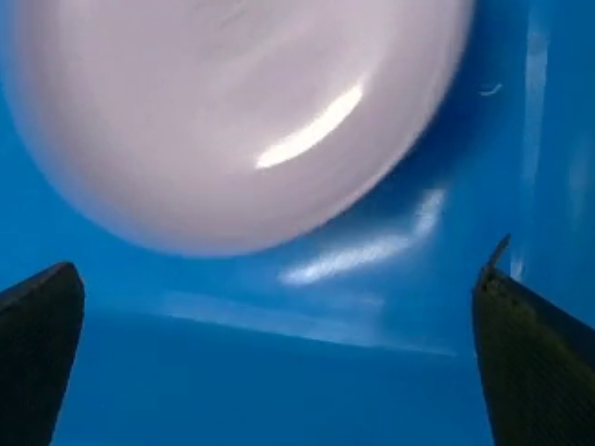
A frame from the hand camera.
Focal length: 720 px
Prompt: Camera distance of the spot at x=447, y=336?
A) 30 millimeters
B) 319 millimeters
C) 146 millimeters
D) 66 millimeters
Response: B) 319 millimeters

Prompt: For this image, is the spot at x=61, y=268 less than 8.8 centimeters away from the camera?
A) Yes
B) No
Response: B) No

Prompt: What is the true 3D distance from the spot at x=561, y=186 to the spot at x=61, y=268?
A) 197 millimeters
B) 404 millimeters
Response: A) 197 millimeters

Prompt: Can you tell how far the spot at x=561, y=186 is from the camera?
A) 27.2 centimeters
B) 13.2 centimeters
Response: A) 27.2 centimeters

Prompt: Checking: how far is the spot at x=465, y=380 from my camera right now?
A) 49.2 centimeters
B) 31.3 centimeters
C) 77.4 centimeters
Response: B) 31.3 centimeters

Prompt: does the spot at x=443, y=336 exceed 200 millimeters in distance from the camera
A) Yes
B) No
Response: A) Yes

